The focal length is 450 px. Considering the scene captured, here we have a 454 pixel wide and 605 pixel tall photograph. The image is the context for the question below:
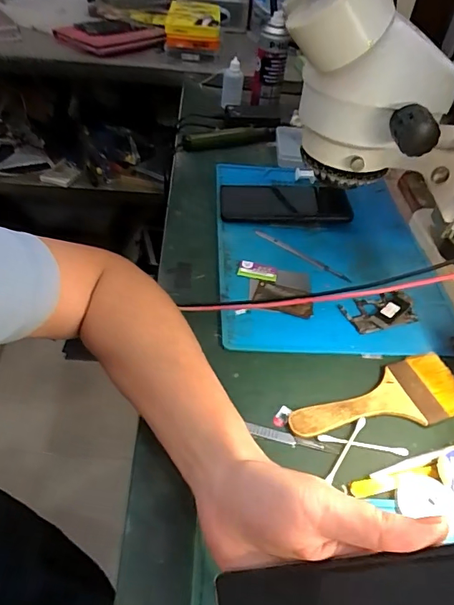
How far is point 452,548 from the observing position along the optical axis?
197 mm

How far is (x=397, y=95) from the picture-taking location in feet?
1.143

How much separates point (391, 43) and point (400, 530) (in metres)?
0.317

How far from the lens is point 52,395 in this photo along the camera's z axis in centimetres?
122.0

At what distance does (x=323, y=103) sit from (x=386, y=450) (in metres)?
0.295

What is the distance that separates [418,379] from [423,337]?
0.192ft

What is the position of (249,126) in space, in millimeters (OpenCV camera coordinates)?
(36, -278, 709)

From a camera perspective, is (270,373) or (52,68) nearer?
(270,373)

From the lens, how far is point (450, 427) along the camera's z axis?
376mm

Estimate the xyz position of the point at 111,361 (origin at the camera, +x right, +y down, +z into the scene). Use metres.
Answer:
(-0.093, 0.047, 0.359)

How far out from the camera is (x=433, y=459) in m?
0.348

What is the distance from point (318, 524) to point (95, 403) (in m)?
1.093

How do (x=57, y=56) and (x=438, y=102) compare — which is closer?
(x=438, y=102)

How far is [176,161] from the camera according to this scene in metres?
0.673

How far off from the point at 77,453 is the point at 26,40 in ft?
3.088

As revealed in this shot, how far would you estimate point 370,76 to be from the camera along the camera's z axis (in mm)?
340

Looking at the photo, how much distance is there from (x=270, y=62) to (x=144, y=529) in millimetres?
729

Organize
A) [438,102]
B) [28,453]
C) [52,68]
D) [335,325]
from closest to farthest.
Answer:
[438,102]
[335,325]
[52,68]
[28,453]

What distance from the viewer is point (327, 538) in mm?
219

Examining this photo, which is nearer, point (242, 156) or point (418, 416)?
point (418, 416)

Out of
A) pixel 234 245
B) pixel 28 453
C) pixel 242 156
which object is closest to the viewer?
pixel 234 245

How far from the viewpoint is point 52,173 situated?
1007 mm

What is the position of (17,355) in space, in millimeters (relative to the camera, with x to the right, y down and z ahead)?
(-588, 149, 1256)
